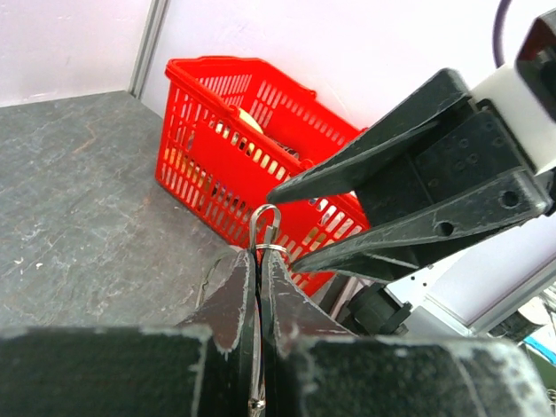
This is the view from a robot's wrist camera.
How far is the point at (207, 280) from me, looking through this camera in centimeters? Reply in plain English. Answer: 59.6 centimeters from the camera.
how far between the point at (125, 25) and the point at (50, 78)
Report lengths in centimeters. Reply in plain English. Answer: My estimate is 21.5 centimeters.
Given the point at (155, 404) and the point at (254, 189), return the one farther from the camera. Reply in plain English. Answer: The point at (254, 189) is further away.
How far from the camera would you say the point at (50, 78) is in centimeters? Reply in plain English. Answer: Around 78.2 centimeters.
Find out if the point at (317, 232) is farther than 50 centimeters from the camera
Reply YES or NO. Answer: YES.
If I'm looking through this camera, how far away is the point at (517, 19) in centimeters? Reply in plain English. Answer: About 65.7 centimeters.
the depth at the point at (125, 25) in centimeters? Reply in plain English. Answer: The point at (125, 25) sits about 86.9 centimeters away.
